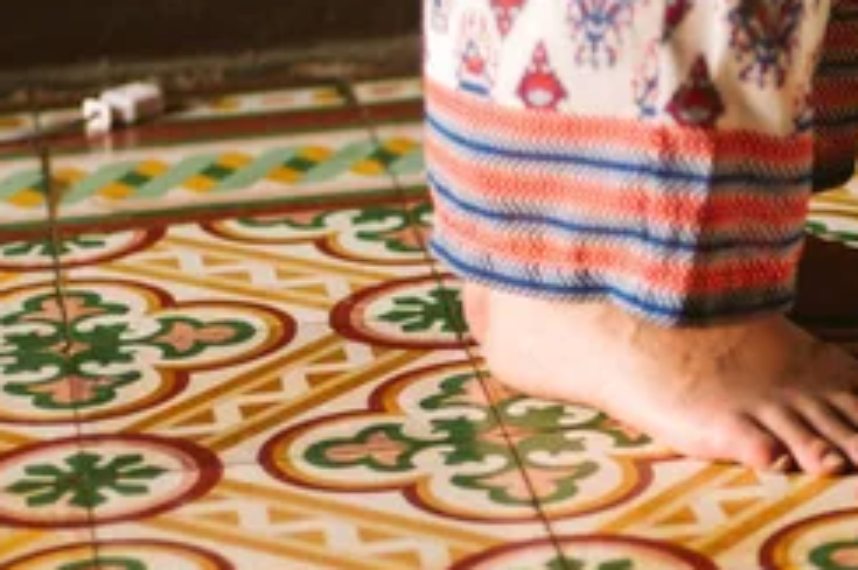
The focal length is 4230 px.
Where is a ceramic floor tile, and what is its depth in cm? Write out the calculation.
Location: (225, 169)
Endpoints: (57, 183), (411, 148)
Apparent size = sqrt((411 - 57)^2 + (183 - 148)^2) = 356 px
Actual size: about 19.0 cm
Depth = focal length * actual size / apparent size = 4230 * 19.0 / 356 = 225.8 cm
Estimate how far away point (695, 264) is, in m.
1.79
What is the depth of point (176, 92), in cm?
242.2
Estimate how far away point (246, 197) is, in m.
2.21
